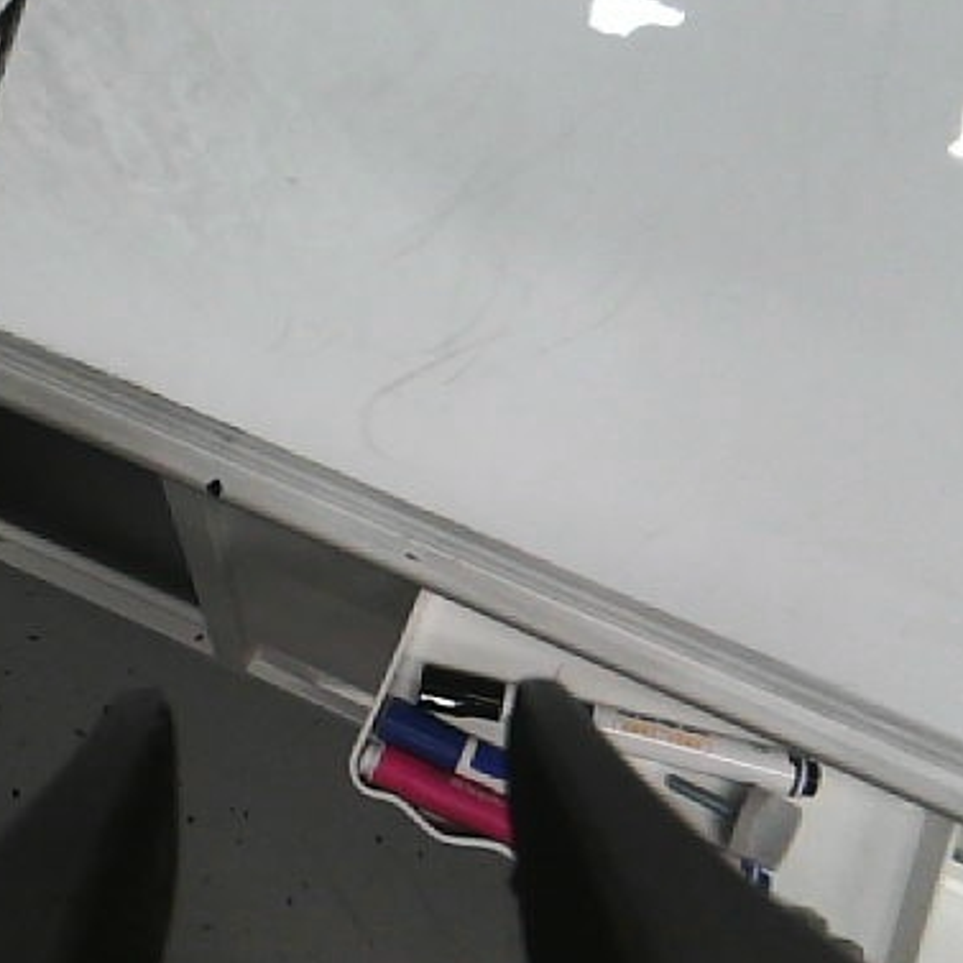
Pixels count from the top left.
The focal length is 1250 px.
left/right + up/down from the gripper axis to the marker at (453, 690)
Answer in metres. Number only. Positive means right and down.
(0.044, 0.176)
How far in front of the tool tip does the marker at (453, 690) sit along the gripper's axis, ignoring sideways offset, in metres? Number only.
0.292
